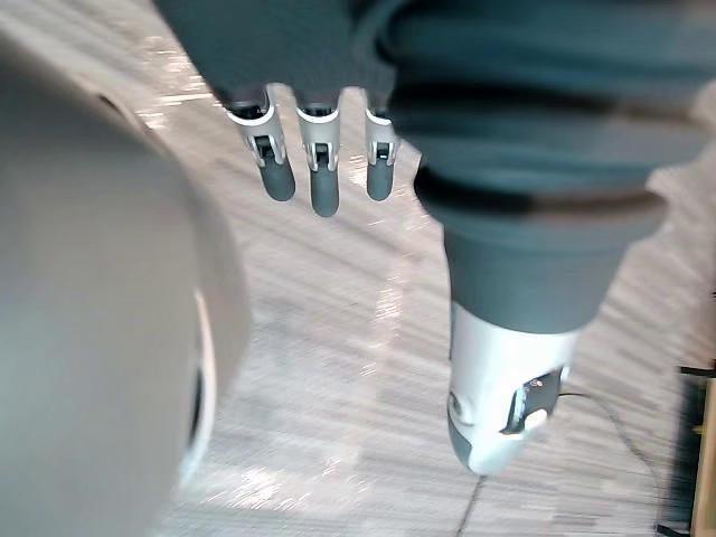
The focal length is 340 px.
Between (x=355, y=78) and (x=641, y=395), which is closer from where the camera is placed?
(x=355, y=78)

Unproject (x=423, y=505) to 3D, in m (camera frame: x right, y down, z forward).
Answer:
(0.125, 0.499, 0.744)

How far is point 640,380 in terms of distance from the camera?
104.6 cm

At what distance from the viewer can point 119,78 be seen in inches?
19.79

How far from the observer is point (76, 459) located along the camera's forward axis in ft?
0.39

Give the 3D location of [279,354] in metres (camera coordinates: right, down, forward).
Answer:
(-0.155, 0.137, 0.602)

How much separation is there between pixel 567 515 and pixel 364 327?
760 millimetres

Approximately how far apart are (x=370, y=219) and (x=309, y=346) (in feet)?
0.95

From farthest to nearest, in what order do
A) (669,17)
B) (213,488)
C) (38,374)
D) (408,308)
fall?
(408,308) > (213,488) > (38,374) > (669,17)

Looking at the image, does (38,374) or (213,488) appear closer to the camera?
(38,374)

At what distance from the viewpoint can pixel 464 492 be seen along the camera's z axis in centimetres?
80.6

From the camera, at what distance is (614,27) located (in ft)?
0.15

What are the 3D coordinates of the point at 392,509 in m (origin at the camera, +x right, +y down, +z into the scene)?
(0.054, 0.482, 0.705)

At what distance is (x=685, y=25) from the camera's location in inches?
1.96

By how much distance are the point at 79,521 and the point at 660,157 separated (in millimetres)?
198

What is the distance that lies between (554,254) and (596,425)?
45.04 inches

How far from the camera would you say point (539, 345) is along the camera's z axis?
0.09 m

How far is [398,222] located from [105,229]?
64.5 centimetres

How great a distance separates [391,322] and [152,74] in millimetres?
595

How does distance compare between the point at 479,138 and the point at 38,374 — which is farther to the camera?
the point at 38,374

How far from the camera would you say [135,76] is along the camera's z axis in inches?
20.24

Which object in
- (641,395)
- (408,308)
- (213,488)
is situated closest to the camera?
(213,488)

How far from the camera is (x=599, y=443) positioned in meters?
0.94
